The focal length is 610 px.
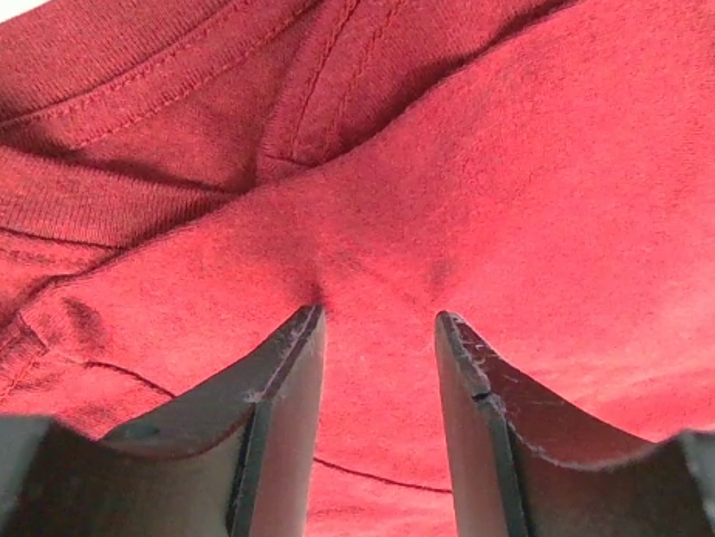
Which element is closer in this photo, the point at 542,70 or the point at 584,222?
the point at 542,70

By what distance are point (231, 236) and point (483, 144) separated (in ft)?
0.197

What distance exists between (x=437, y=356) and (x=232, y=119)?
8.1 cm

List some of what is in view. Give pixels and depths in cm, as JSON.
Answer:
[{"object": "collar", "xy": [124, 39], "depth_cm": 11.2}]

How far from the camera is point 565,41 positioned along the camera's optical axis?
11.9cm

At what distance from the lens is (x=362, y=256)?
143 millimetres

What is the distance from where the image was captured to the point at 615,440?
7.0 cm

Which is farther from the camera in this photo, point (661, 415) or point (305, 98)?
point (661, 415)

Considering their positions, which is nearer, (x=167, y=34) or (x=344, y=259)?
(x=167, y=34)

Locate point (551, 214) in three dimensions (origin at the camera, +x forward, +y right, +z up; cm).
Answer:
(14.5, 4.8, 1.3)

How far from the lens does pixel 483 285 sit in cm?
15.8

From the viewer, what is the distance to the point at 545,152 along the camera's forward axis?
0.133 metres

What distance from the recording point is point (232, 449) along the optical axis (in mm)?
70

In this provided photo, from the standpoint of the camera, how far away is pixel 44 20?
0.108 m

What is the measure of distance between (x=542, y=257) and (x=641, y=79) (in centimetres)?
4.9

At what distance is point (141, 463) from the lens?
4.5 cm

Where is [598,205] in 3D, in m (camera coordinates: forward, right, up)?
(0.145, 0.059, 0.016)

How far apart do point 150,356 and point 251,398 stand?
3.34 inches
